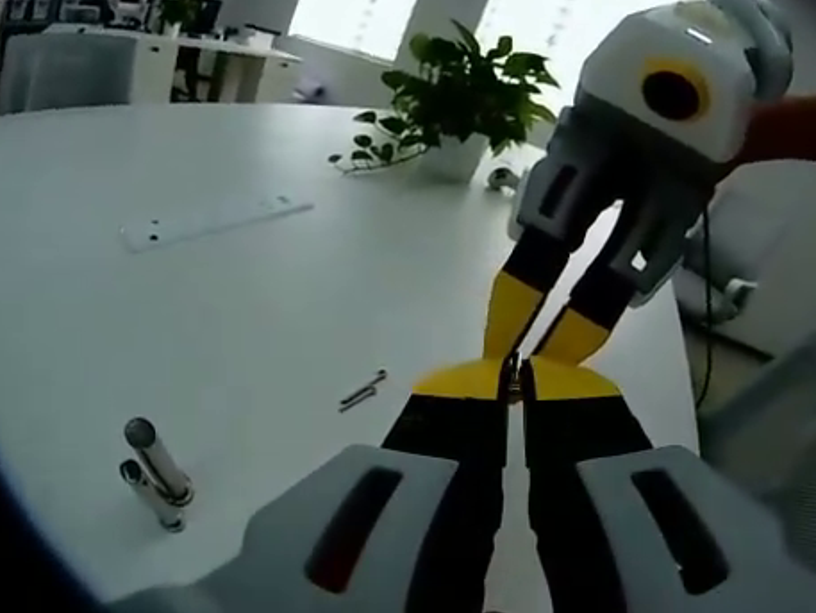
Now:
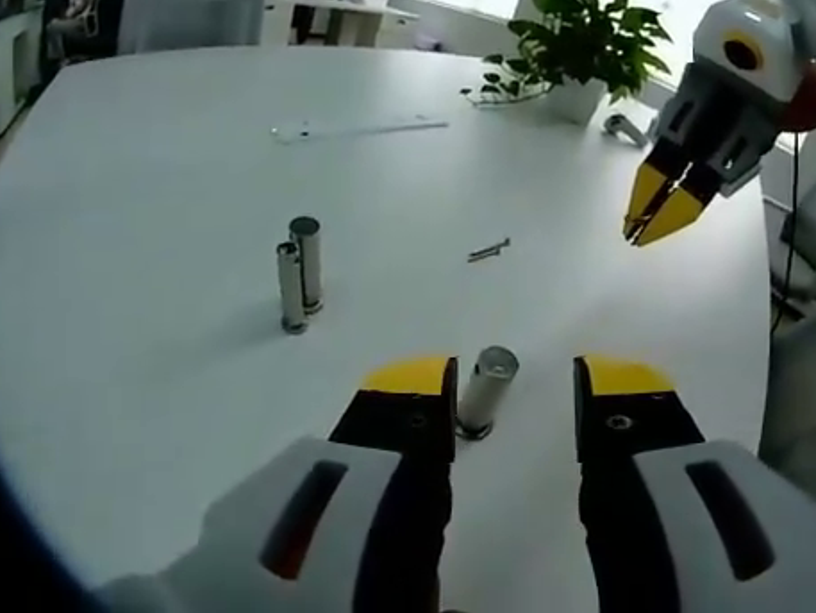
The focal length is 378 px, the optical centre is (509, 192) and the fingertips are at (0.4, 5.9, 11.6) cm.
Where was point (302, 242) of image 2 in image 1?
[147, 454]
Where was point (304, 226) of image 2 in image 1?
[141, 433]
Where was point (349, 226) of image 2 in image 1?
[205, 369]
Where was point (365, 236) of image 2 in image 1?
[223, 382]
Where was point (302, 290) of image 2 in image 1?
[162, 489]
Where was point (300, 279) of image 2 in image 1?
[158, 482]
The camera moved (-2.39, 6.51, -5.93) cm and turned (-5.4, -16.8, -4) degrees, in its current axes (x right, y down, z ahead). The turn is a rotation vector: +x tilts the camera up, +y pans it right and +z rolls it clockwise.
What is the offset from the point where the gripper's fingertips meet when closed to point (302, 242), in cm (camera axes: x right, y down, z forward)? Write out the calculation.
In image 1: (147, 454)
Lens distortion: too large to triangulate
Estimated depth ≈ 19.1 cm
Right of the camera ≈ -11.8 cm
Down from the camera ≈ 2.8 cm
From the fingertips = (right, down, depth) - fingertips = (-11.8, 2.8, 19.1) - (0.4, 5.9, 11.6) = (-12.2, -3.1, 7.5) cm
Between the fingers? no
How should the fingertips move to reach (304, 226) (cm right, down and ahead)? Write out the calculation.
In image 1: (141, 433)
Lens distortion: too large to triangulate
Estimated depth ≈ 19.6 cm
Right of the camera ≈ -12.0 cm
Down from the camera ≈ 1.9 cm
From the fingertips = (right, down, depth) - fingertips = (-12.0, 1.9, 19.6) - (0.4, 5.9, 11.6) = (-12.4, -4.0, 8.0) cm
Between the fingers? no
